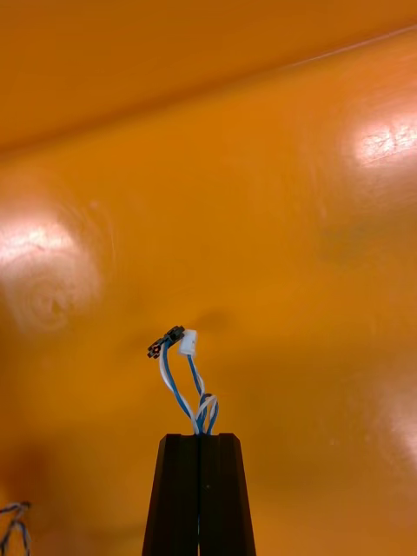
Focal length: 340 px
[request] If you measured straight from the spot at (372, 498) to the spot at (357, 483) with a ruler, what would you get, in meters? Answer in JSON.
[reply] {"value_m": 0.010}
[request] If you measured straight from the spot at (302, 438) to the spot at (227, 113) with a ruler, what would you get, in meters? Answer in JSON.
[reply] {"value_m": 0.129}
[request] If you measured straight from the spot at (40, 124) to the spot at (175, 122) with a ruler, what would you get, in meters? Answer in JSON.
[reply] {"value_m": 0.046}
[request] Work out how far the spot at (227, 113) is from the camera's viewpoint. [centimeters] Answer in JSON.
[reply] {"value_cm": 12.1}
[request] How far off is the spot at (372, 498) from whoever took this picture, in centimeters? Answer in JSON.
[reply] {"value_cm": 14.3}
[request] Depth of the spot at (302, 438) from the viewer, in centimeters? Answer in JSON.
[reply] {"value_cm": 13.9}
